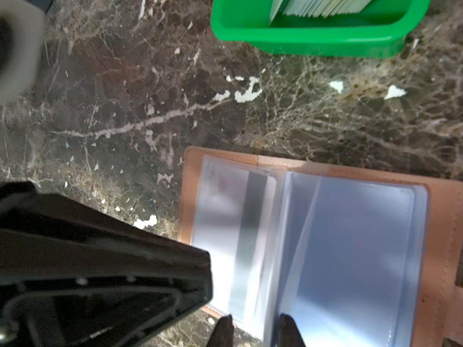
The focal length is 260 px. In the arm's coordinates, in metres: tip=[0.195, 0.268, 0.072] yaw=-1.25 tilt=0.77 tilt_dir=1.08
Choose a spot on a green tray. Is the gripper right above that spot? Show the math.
Green tray: at (370, 33)
Where the gripper would land: (301, 290)
Offset right in the image ~ 0.042 m
Offset up in the image ~ 0.101 m
Image right, in the arm's axes = (cos(yaw), sin(yaw)) = (cos(-1.25), sin(-1.25)) = (0.315, -0.949)
Image up, in the arm's axes = (-sin(yaw), cos(yaw)) = (0.949, 0.315)
Move = offset right * image right + offset up * image up = 0.042 * (0.315, -0.949) + 0.101 * (0.949, 0.315) = (0.109, -0.008) m
Goal = tip + move = (0.195, 0.268) + (0.109, -0.008) = (0.304, 0.260) m
Distance to move = sqrt(0.109**2 + (-0.008)**2) = 0.109 m
Lined up (within 0.02 m)? 0.109 >= 0.02, so no
